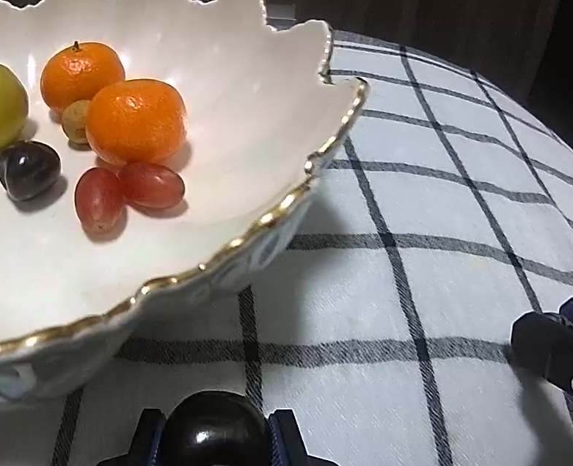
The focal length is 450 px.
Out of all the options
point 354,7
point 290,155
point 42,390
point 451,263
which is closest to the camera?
point 42,390

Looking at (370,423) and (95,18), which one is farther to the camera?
(95,18)

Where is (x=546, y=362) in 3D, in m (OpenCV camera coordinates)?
(0.090, 0.039, 0.131)

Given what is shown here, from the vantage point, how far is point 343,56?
322mm

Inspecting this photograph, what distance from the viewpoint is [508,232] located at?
0.199m

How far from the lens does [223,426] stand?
0.102 m

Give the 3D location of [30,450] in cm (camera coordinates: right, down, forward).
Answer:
(-7.5, 6.3, 10.6)

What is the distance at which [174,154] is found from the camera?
193mm

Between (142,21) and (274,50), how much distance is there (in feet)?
0.327

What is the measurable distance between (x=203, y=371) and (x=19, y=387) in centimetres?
7.1

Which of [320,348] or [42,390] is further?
[320,348]

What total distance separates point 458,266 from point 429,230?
0.88 inches

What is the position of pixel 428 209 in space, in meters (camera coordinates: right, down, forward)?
(0.067, -0.012, 0.204)

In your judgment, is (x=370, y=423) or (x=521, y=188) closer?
(x=370, y=423)

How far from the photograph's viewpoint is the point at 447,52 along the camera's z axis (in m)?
0.660

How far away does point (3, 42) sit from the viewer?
0.758 feet

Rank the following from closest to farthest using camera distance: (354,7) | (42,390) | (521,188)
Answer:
(42,390), (521,188), (354,7)

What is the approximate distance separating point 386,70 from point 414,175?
0.128 m

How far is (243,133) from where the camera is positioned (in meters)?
0.196

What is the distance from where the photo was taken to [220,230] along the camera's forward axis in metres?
0.153

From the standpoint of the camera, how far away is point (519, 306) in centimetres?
16.7

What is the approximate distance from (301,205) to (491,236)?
0.455ft

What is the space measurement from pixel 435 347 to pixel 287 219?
9.0cm
